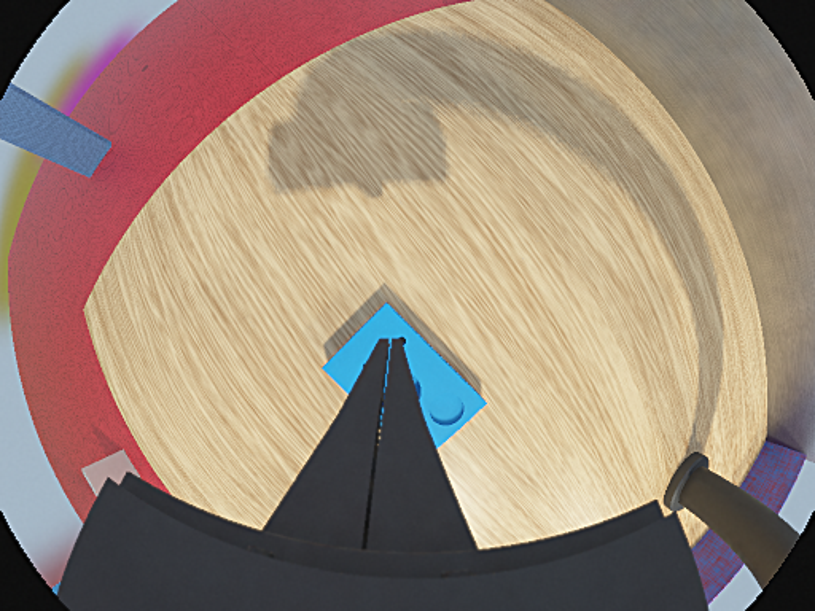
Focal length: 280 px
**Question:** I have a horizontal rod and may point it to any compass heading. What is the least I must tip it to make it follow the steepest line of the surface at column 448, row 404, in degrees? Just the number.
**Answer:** 1

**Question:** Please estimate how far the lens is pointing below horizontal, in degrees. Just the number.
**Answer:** 89

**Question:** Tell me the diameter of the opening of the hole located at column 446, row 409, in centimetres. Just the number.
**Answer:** 2.6

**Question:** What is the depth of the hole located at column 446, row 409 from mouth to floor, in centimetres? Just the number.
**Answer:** 0.4

